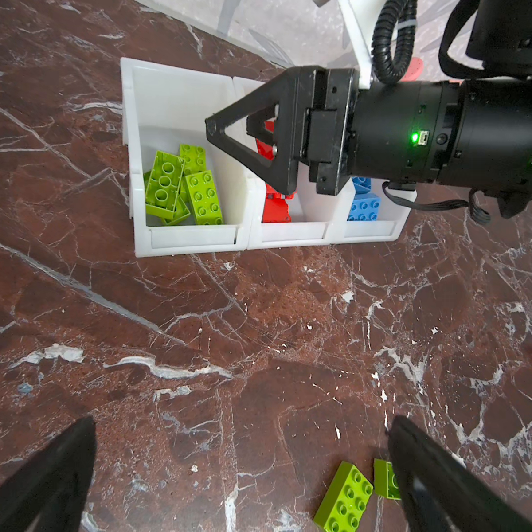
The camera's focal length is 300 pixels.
Which side of the studs-up brick at (365, 202) do I put my fingers on to slide it closer to the gripper, right or left, in the camera view?
Right.
Does the studs-up brick at (365, 202) come before or after the image centre in a right-to-left scan?
Before.
If pixels are streamed from the bottom row upward, does the studs-up brick at (365, 202) arrive before the green lego at (383, 470)?
No.
Rejecting the object shown higher in the frame, which of the lime green studded plastic brick at (342, 506) or the studs-up brick at (365, 202) would be chosen?
The lime green studded plastic brick.
To push the green lego at (383, 470) aside, should the gripper travel along the right or left part of the frame?
Right.
